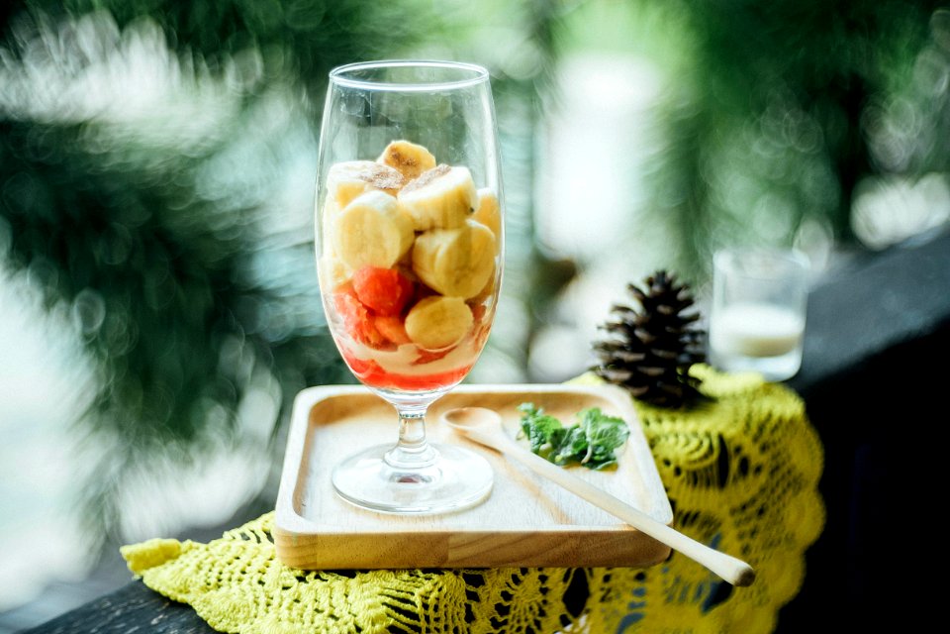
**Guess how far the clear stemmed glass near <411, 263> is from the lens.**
approx. 553 millimetres

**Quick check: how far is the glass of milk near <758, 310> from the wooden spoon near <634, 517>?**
approx. 233 millimetres

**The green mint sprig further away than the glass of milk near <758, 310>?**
no

